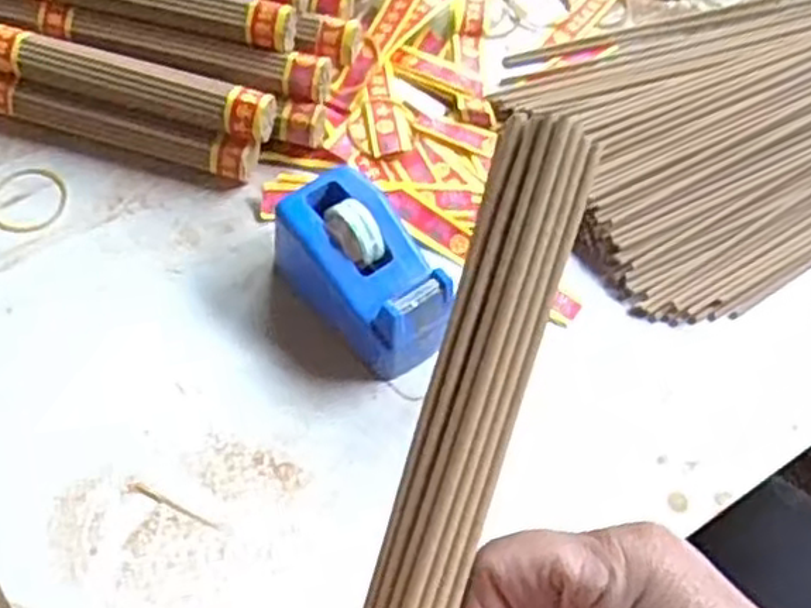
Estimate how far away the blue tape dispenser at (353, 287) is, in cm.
46.6
